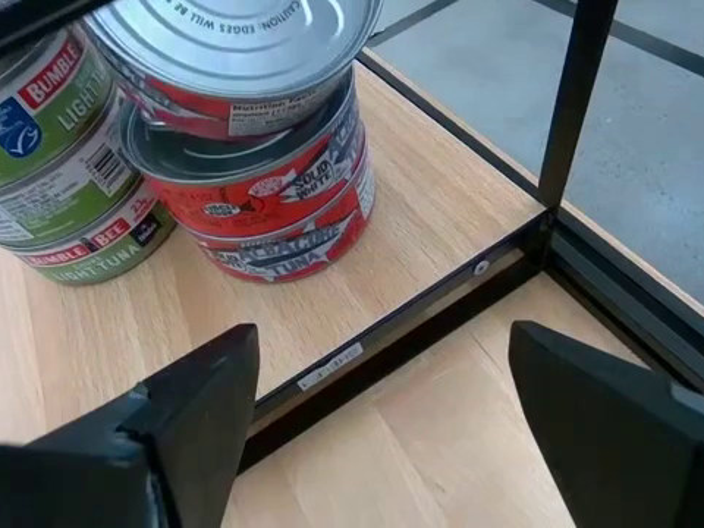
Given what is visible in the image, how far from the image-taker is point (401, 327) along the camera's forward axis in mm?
210

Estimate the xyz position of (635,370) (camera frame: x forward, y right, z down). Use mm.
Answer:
(81, 48, 18)

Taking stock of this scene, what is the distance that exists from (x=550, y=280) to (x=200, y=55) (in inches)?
6.89

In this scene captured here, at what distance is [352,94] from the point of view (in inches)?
6.80

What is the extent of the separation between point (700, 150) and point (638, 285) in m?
1.044

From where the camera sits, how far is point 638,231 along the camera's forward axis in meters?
0.928

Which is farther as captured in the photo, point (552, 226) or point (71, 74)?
point (552, 226)

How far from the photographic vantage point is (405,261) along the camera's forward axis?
19.9 centimetres

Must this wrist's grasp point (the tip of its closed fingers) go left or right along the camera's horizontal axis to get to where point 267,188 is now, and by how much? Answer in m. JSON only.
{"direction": "left", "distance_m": 0.035}

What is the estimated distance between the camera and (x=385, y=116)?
0.251m

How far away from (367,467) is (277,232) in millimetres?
102

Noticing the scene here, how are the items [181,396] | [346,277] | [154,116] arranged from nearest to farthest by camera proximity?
[181,396], [154,116], [346,277]

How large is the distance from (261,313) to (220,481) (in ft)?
0.379

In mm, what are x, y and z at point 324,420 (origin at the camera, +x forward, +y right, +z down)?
(206, -12, 68)

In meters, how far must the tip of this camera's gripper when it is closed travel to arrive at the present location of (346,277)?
0.090

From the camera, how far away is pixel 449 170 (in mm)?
223

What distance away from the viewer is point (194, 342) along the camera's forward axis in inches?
7.56

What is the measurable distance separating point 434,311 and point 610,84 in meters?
1.209

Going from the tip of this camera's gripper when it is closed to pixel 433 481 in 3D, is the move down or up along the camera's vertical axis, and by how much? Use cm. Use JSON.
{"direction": "down", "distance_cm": 6.6}

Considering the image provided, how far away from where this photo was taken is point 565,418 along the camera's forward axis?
85 millimetres

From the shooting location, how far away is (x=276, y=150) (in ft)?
0.508

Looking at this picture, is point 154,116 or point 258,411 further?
point 258,411

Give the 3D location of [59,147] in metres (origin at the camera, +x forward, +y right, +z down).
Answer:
(0.176, -0.112, -0.044)

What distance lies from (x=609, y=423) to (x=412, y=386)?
0.450 ft

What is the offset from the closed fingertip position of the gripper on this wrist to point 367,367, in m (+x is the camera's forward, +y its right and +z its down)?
(0.099, 0.000, 0.026)

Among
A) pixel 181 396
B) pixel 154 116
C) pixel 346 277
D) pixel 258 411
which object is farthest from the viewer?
pixel 346 277

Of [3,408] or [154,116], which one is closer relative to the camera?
[154,116]
